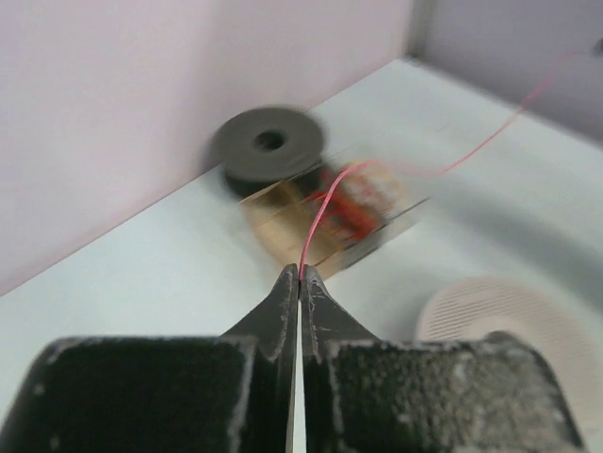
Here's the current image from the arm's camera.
The point at (547, 16) lies at roughly 71.4 cm from the camera.
In camera coordinates, the point at (117, 123) has a depth of 53.0 cm.
The image puts the point at (468, 78) at a depth of 90.2 cm.
The camera is separated from the point at (265, 301) by 10.5 cm.
The segment joining the point at (188, 243) and the point at (326, 87) has a length of 46.8 cm.
The camera's distance to the point at (188, 243) comes out to 59.7 cm.
